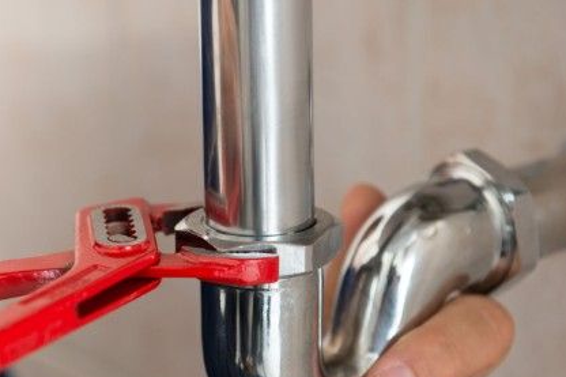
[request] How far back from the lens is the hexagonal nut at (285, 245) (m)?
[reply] 0.493
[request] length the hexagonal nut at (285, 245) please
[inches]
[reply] 1.9
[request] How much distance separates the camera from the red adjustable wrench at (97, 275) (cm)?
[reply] 46.7
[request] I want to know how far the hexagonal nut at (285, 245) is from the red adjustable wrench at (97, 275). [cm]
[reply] 5.8
